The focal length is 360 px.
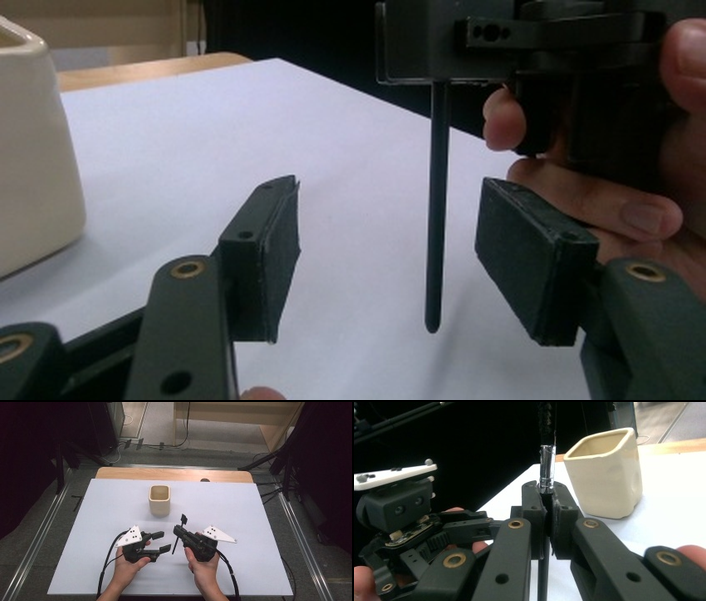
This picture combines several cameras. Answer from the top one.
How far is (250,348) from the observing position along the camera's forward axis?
7.09 inches

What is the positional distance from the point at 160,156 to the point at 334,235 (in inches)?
6.38

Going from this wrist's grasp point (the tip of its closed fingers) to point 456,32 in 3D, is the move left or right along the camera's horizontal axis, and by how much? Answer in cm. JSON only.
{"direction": "right", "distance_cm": 2.0}

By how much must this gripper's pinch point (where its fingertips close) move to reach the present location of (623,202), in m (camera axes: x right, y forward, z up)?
(0.095, 0.028, 0.001)

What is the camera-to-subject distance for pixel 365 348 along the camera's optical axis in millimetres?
195

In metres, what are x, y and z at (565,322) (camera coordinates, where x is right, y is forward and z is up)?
(0.045, 0.076, -0.026)

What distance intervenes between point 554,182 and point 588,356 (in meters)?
0.101

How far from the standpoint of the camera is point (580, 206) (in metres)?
0.149

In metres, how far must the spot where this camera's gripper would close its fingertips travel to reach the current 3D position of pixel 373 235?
0.166

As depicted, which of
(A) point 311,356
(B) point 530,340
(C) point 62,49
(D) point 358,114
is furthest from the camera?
(C) point 62,49

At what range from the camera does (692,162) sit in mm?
140

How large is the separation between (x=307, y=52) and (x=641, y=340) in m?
1.377

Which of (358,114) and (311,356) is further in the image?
(358,114)

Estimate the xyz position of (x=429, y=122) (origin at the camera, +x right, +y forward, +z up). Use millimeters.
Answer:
(105, 502, 108)

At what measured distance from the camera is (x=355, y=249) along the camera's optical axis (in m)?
0.259

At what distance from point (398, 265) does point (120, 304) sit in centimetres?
16.7

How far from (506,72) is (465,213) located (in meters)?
0.227

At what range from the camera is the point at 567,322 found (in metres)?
0.076

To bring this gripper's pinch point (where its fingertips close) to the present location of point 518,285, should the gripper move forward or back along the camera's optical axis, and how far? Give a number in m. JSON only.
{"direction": "back", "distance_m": 0.027}

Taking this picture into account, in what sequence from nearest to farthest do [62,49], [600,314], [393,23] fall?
[600,314]
[393,23]
[62,49]

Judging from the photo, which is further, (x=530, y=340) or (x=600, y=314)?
(x=530, y=340)

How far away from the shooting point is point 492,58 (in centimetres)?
10.9

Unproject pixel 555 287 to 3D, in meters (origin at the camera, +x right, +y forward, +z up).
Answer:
(0.041, 0.074, -0.018)

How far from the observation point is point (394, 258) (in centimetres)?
26.0

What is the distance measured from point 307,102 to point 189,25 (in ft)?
5.265

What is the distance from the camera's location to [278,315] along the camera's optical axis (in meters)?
0.085

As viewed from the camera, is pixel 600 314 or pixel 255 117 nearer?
pixel 600 314
